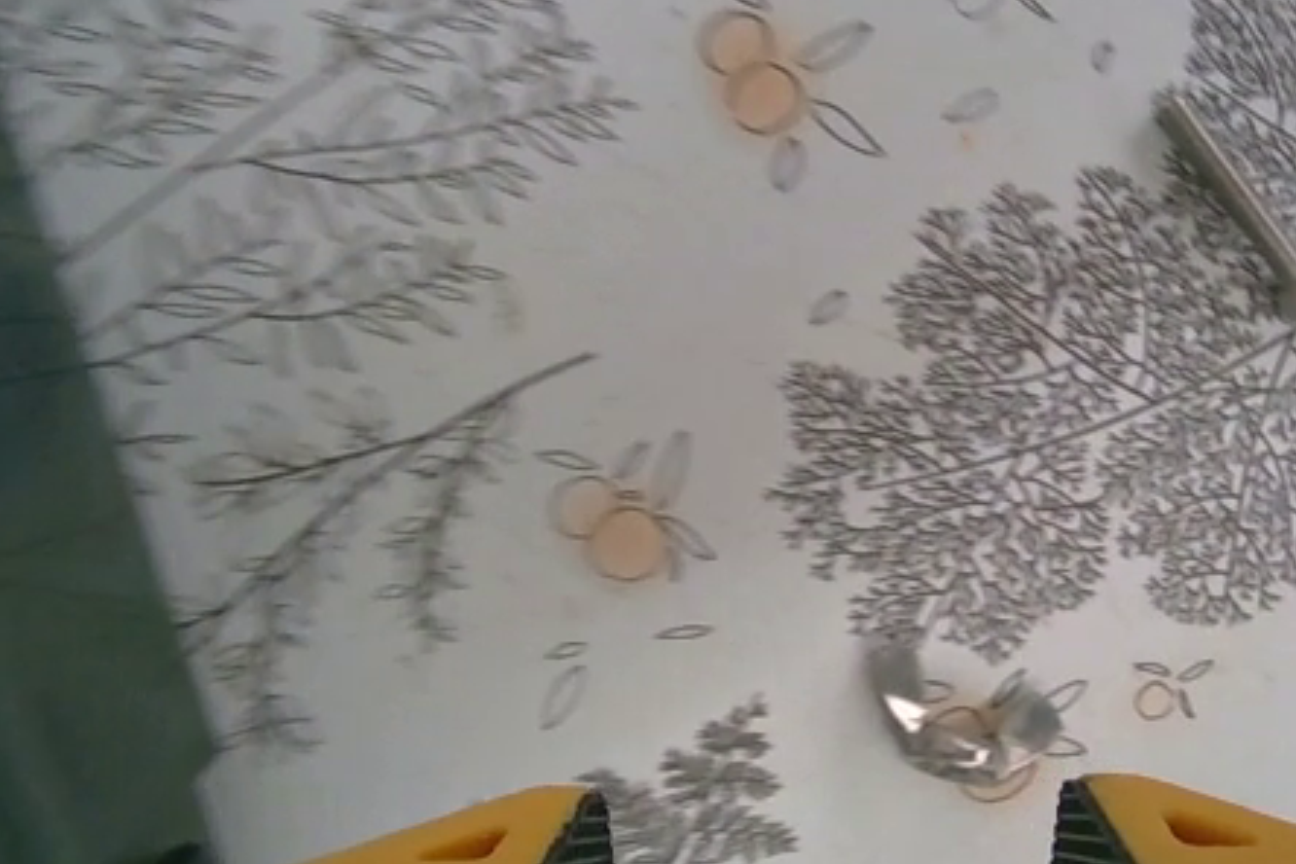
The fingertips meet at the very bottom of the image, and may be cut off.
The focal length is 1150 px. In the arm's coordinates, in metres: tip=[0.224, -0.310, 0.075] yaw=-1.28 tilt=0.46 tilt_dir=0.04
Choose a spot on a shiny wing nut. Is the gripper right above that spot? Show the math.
Shiny wing nut: at (955, 719)
Where the gripper would land: (776, 669)
Offset right in the image ≈ 0.025 m
Offset up in the image ≈ -0.008 m
Image right, in the arm's axes = (cos(yaw), sin(yaw)) = (cos(-1.28), sin(-1.28)) = (0.287, -0.958)
Image up, in the arm's axes = (-sin(yaw), cos(yaw)) = (0.958, 0.287)
Move = offset right * image right + offset up * image up = 0.025 * (0.287, -0.958) + (-0.008) * (0.958, 0.287) = (0.000, -0.026) m
Target = tip + move = (0.224, -0.310) + (0.000, -0.026) = (0.224, -0.336) m
Distance to move = sqrt(0.000^2 + (-0.026)^2) = 0.026 m
Lined up (within 0.02 m)? 0.026 >= 0.02, so no
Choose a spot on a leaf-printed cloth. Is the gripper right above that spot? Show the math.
Leaf-printed cloth: at (331, 147)
Where the gripper would land: (776, 669)
Offset right in the image ≈ -0.057 m
Offset up in the image ≈ 0.069 m
Image right, in the arm's axes = (cos(yaw), sin(yaw)) = (cos(-1.28), sin(-1.28)) = (0.287, -0.958)
Image up, in the arm's axes = (-sin(yaw), cos(yaw)) = (0.958, 0.287)
Move = offset right * image right + offset up * image up = -0.057 * (0.287, -0.958) + 0.069 * (0.958, 0.287) = (0.050, 0.074) m
Target = tip + move = (0.224, -0.310) + (0.050, 0.074) = (0.274, -0.236) m
Distance to move = sqrt(0.050^2 + 0.074^2) = 0.089 m
Lined up (within 0.02 m)? 0.089 >= 0.02, so no
